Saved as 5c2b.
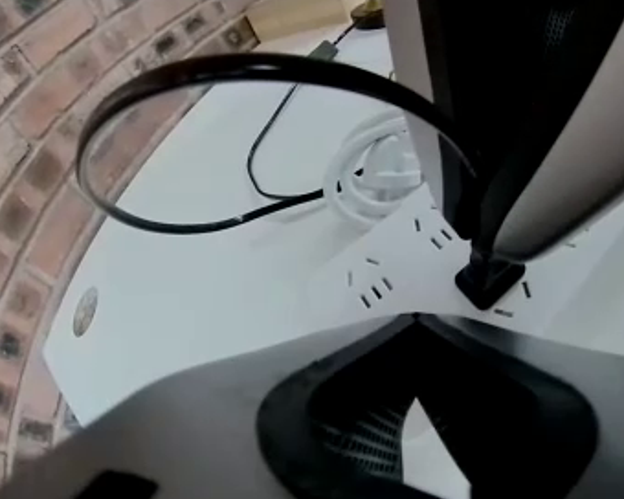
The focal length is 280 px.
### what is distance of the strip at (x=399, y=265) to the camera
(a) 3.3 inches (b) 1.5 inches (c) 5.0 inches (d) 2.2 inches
c

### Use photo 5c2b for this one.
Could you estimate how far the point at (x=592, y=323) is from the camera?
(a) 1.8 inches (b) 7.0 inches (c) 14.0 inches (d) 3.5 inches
d

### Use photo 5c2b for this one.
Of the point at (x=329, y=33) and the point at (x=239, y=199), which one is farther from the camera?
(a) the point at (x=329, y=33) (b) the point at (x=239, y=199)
a

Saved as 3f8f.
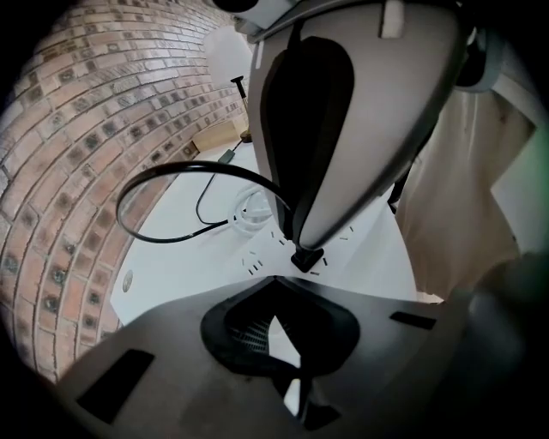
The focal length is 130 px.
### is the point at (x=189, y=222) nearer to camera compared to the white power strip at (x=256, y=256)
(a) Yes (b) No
b

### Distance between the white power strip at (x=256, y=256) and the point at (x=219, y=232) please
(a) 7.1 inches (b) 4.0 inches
b

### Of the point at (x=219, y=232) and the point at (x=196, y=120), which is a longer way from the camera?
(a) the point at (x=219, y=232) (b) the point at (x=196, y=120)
b

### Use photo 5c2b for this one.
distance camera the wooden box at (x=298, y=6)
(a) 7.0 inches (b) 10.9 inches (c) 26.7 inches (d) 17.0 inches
d

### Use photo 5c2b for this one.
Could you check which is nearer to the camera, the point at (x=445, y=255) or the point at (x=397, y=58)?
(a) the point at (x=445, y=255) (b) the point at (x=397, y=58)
b

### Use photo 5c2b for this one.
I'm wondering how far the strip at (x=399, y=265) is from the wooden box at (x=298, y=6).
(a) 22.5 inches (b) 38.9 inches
a

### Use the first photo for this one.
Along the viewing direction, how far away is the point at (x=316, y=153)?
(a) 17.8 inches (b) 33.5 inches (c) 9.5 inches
c

